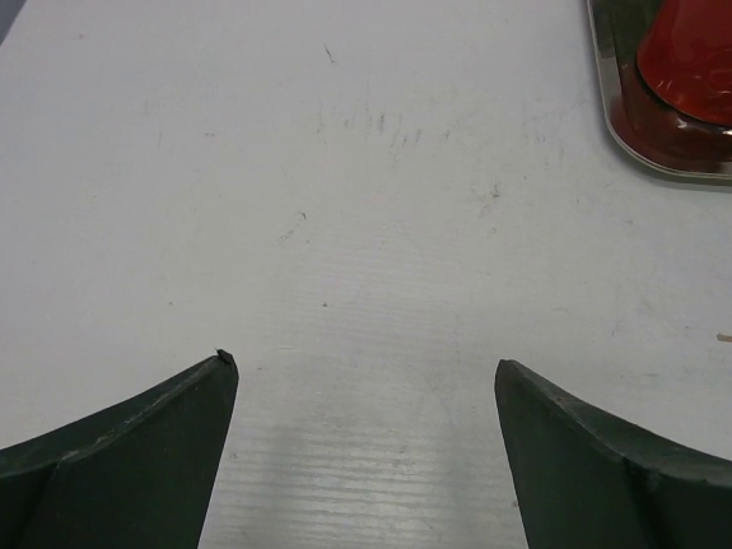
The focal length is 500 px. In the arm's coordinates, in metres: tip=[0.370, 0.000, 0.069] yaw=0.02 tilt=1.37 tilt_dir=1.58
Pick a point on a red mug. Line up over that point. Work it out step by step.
Red mug: at (710, 56)
Where the gripper would land: (363, 421)
Error right in the image ≈ 0.171 m
Error up in the image ≈ 0.178 m
Image right, in the arm's axes = (cos(yaw), sin(yaw)) = (cos(0.02), sin(0.02)) = (1.000, 0.020)
Image up, in the arm's axes = (-sin(yaw), cos(yaw)) = (-0.020, 1.000)
Move = error right × image right + error up × image up = 0.171 × (1.000, 0.020) + 0.178 × (-0.020, 1.000) = (0.167, 0.181) m
Goal = tip + move = (0.370, 0.000) + (0.167, 0.181) = (0.537, 0.181) m
Distance to move = √(0.167² + 0.181²) = 0.246 m
Lined up before the move (within 0.02 m)? 0.246 ≥ 0.02, so no
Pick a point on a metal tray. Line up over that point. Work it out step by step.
Metal tray: at (680, 145)
Where the gripper would land: (363, 421)
Error right in the image ≈ 0.163 m
Error up in the image ≈ 0.146 m
Image right, in the arm's axes = (cos(yaw), sin(yaw)) = (cos(0.02), sin(0.02)) = (1.000, 0.020)
Image up, in the arm's axes = (-sin(yaw), cos(yaw)) = (-0.020, 1.000)
Move = error right × image right + error up × image up = 0.163 × (1.000, 0.020) + 0.146 × (-0.020, 1.000) = (0.160, 0.149) m
Goal = tip + move = (0.370, 0.000) + (0.160, 0.149) = (0.530, 0.149) m
Distance to move = √(0.160² + 0.149²) = 0.219 m
Lined up before the move (within 0.02 m)? 0.219 ≥ 0.02, so no
